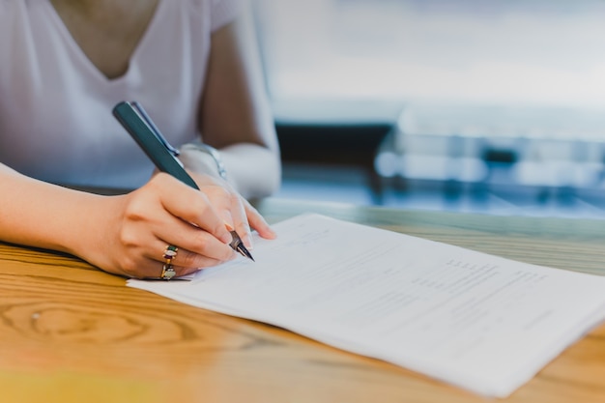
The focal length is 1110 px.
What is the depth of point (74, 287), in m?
0.684
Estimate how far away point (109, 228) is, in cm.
71.2
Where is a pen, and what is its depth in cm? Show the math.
Position in the image: (161, 152)
Opposite edges: (119, 103), (252, 260)
Apparent size = sqrt((252 - 119)^2 + (260 - 103)^2) = 206 px
Actual size: about 14.0 cm
Depth = focal length * actual size / apparent size = 1110 * 14.0 / 206 = 75.4 cm
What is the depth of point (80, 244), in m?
0.726
